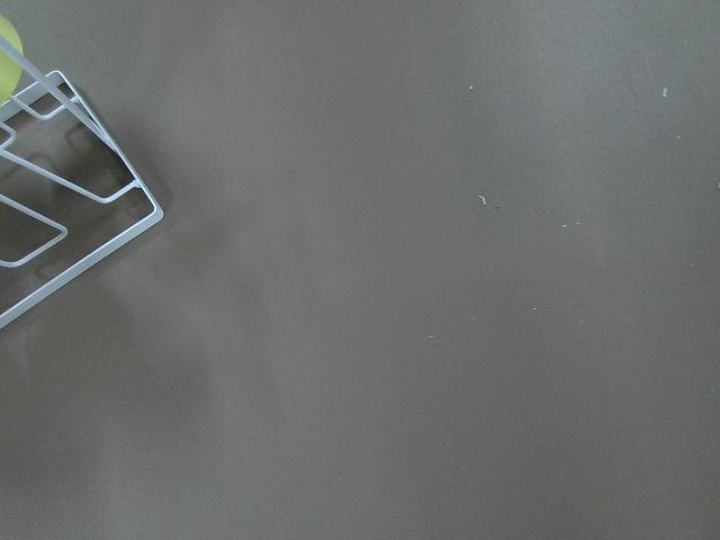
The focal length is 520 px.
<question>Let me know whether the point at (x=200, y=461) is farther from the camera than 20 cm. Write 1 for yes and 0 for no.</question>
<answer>1</answer>
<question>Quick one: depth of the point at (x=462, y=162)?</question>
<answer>38.3 cm</answer>
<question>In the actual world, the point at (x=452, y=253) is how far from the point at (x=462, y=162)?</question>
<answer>6.9 cm</answer>
